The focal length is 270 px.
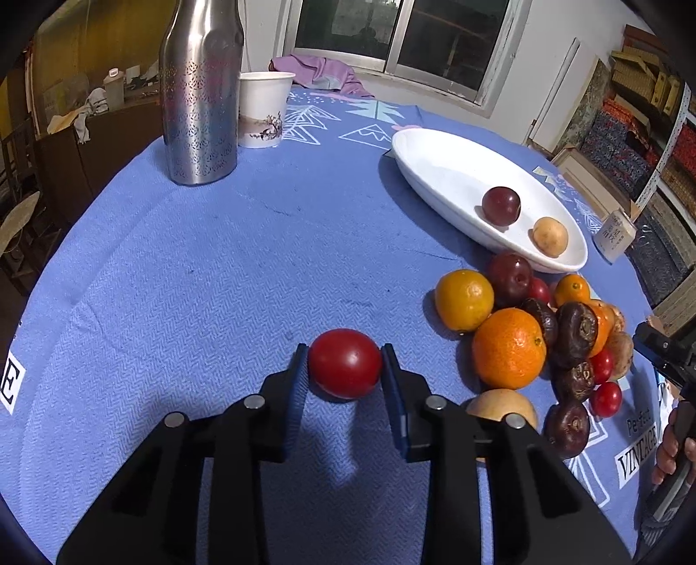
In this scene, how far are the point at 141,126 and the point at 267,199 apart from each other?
0.927 meters

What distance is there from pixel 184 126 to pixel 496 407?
27.5 centimetres

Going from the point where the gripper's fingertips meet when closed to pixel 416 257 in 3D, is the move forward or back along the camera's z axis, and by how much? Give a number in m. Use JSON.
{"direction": "forward", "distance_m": 0.057}

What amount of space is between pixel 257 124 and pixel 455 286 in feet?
0.798

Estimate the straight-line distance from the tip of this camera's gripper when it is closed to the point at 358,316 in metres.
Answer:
0.027

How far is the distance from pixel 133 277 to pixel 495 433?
7.73 inches

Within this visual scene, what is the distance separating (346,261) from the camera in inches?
6.79

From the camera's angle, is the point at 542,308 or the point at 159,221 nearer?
the point at 542,308

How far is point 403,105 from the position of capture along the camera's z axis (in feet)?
1.495

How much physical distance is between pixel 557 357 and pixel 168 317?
0.783 ft

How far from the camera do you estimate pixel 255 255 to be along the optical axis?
0.162 m

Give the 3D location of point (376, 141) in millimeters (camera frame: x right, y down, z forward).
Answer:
(42, -187, 308)

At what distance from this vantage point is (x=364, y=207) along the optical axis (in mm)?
213

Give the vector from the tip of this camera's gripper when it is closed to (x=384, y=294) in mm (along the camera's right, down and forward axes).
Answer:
(25, -30, 31)

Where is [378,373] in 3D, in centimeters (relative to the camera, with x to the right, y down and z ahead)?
(1.4, 3.6, 10.7)

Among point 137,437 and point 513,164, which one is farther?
point 513,164

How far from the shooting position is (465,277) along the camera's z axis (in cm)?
14.1

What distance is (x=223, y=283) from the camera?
144 millimetres

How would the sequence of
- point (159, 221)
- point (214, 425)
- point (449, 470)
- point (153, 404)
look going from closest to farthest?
1. point (449, 470)
2. point (214, 425)
3. point (153, 404)
4. point (159, 221)

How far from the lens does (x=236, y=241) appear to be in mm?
166

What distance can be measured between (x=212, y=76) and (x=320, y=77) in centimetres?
92.3

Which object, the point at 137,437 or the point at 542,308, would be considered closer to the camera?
the point at 137,437

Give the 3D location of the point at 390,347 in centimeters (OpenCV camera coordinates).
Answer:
(2.0, 2.6, 11.3)

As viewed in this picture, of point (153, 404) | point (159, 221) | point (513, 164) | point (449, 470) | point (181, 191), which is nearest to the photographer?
point (449, 470)

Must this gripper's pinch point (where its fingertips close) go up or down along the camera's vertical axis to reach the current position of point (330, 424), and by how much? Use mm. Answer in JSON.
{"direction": "down", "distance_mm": 28}

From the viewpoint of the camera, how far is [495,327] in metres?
0.123

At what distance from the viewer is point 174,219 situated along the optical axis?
0.168 m
